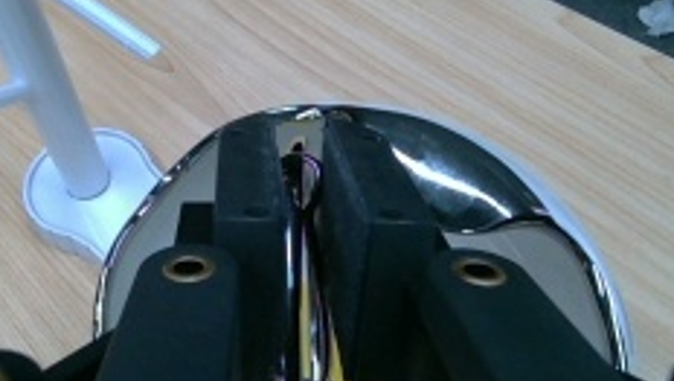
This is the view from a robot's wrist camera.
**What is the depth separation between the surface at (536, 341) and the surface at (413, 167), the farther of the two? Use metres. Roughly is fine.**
0.09 meters

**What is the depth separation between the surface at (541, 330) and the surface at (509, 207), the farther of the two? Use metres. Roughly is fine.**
0.08 meters

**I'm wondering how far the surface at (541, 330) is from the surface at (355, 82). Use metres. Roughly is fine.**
0.26 meters

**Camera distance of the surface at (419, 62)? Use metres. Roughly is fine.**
0.33 meters

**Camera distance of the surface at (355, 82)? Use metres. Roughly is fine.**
0.32 meters

